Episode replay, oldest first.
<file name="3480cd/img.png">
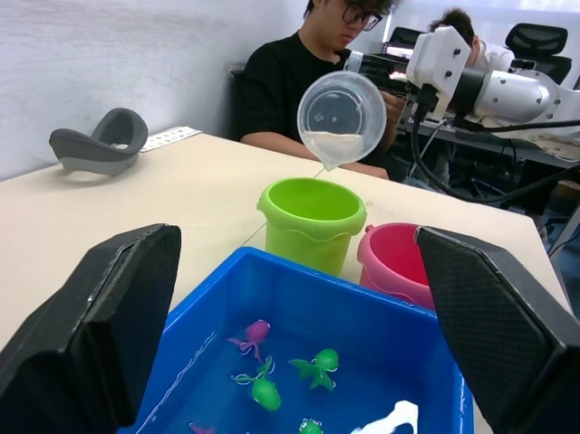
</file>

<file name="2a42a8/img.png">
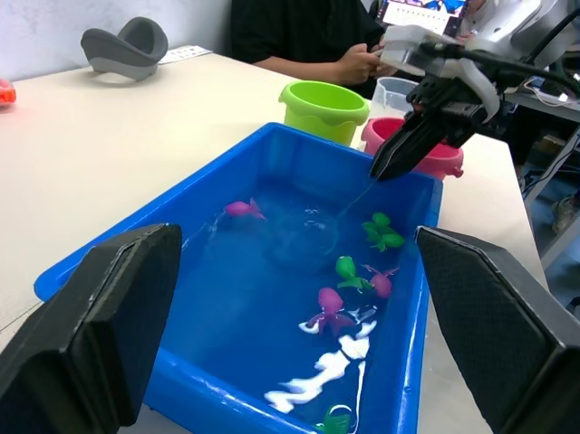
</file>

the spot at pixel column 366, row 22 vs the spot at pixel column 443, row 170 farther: spot at pixel column 366, row 22
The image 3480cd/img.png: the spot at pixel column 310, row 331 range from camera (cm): 30
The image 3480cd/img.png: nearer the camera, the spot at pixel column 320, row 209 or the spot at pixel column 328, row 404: spot at pixel column 328, row 404
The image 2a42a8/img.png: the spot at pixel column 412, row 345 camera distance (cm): 18
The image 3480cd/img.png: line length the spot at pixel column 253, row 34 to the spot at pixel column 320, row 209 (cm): 82
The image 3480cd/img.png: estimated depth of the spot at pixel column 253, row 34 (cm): 103
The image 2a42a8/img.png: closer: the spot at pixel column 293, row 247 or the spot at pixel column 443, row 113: spot at pixel column 443, row 113
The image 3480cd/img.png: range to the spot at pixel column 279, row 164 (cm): 73
